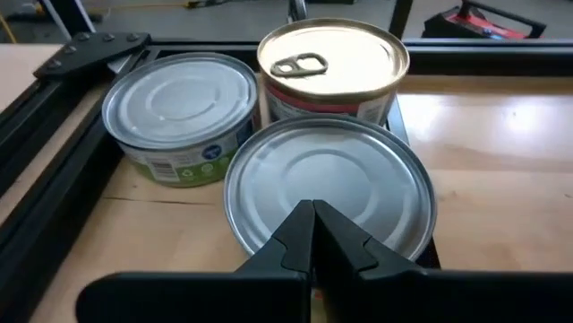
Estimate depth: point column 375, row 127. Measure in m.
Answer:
Roughly 0.146 meters from the viewpoint.
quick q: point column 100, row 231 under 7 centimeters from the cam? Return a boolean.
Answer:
False
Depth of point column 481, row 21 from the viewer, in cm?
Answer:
The camera is 126.7 centimeters from point column 481, row 21.
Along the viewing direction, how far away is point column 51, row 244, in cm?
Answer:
Somewhere near 13.2 centimeters.
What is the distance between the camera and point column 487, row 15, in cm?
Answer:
The camera is 130.0 centimeters from point column 487, row 15.
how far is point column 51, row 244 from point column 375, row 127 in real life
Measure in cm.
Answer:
The distance is about 16.3 centimeters.
